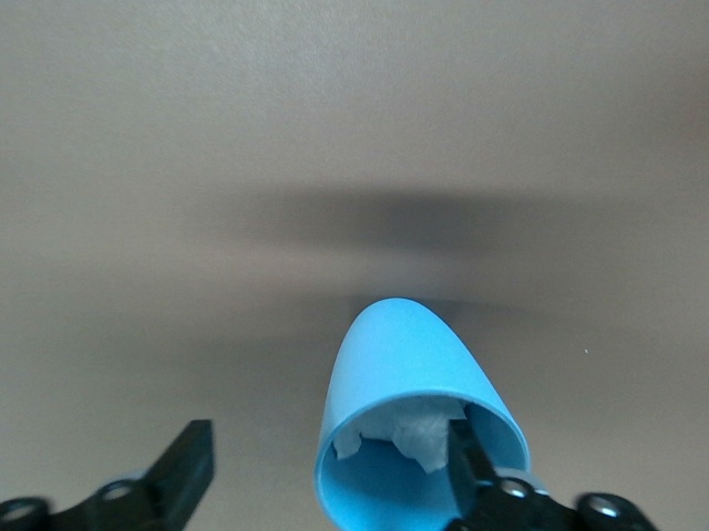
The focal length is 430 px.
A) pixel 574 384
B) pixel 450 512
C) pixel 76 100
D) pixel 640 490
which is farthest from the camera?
pixel 640 490

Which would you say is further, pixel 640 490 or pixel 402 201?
pixel 640 490

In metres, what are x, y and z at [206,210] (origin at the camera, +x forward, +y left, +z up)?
(0.226, 0.080, 0.031)

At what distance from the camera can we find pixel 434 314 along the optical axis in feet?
0.802

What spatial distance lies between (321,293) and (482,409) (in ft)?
0.345

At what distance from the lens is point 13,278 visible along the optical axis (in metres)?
0.236

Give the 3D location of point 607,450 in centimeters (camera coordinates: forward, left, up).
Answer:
(28.9, -17.0, -12.3)

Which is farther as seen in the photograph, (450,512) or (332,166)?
(332,166)

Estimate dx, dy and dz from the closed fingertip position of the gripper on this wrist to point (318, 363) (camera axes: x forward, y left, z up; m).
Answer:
(0.096, 0.014, 0.006)

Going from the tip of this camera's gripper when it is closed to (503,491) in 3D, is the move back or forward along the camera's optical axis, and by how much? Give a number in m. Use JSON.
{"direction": "back", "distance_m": 0.059}

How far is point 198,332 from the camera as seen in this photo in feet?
0.822

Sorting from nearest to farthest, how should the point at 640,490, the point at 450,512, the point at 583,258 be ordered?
the point at 450,512, the point at 583,258, the point at 640,490

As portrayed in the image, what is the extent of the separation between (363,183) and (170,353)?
15.3cm

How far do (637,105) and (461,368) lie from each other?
0.162 metres

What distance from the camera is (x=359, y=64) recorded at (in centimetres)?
20.3

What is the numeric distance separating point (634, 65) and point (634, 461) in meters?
0.254

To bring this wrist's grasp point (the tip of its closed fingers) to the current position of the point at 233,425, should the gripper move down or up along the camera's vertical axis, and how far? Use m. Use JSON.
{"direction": "down", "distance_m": 0.037}

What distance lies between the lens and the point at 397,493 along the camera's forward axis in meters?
0.193

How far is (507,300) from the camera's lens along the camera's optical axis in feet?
0.814

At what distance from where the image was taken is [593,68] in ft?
0.676

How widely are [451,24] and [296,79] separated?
0.252 feet

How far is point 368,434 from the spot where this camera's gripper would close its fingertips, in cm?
5.7

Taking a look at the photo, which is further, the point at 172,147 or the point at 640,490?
the point at 640,490

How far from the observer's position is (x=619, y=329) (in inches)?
10.11

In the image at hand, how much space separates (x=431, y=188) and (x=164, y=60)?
14.3cm

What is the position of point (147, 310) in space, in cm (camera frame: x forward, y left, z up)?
(24.5, 12.0, -2.3)

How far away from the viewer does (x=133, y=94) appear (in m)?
0.205
